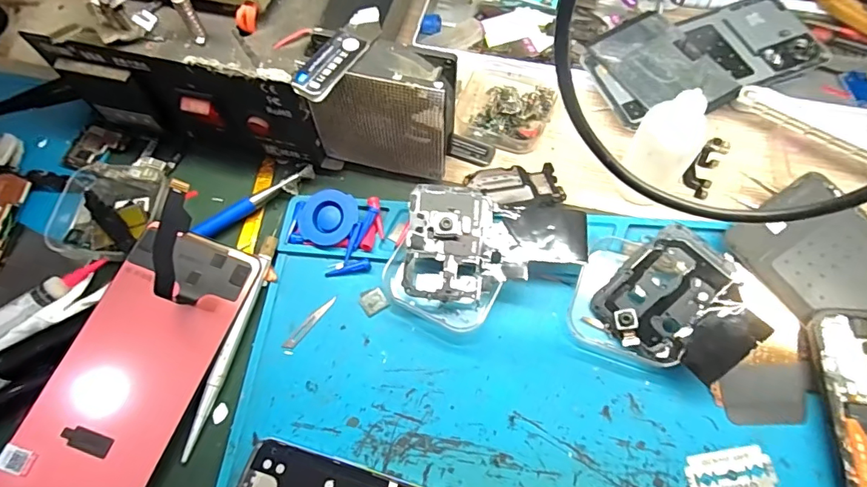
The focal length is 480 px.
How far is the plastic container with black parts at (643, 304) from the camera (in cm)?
26.3
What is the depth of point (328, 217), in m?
0.293
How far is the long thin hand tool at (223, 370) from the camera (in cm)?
27.1
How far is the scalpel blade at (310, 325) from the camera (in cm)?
27.9
